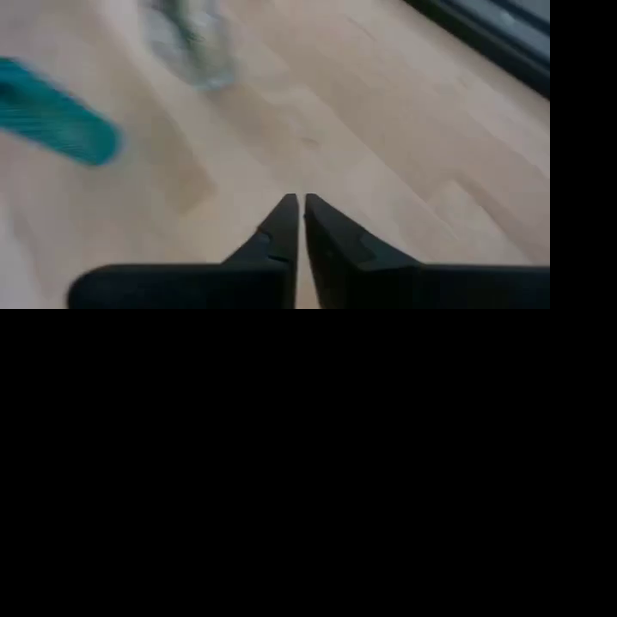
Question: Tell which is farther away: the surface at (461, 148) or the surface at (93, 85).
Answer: surface at (93, 85)

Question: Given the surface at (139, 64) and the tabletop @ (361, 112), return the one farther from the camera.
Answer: surface at (139, 64)

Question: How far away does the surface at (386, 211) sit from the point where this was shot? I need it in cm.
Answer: 24.1

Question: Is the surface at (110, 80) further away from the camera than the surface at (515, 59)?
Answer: Yes

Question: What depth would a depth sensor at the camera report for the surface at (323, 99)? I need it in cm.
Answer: 28.8

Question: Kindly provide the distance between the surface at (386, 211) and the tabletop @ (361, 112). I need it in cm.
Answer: 10.0

